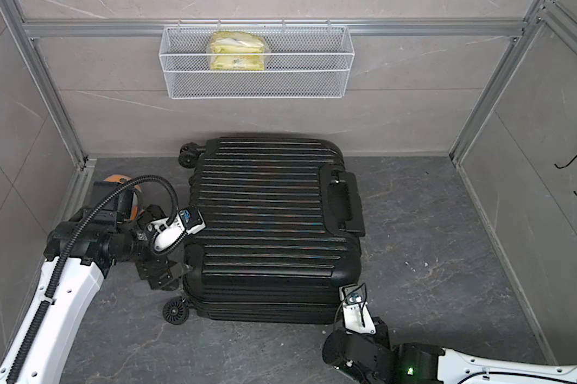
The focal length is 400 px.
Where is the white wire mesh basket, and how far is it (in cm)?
(218, 62), 88.1 cm
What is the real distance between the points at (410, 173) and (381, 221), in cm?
22.0
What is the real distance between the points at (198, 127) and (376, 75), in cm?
52.4
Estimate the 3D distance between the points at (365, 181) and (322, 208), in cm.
38.8
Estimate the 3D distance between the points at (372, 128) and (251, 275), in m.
0.684
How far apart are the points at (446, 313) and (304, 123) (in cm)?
62.0
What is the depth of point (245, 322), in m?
0.898
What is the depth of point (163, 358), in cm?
85.4
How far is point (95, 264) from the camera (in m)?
0.502
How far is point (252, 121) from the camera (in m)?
1.173
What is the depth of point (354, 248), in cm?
79.7
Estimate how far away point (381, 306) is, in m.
0.929
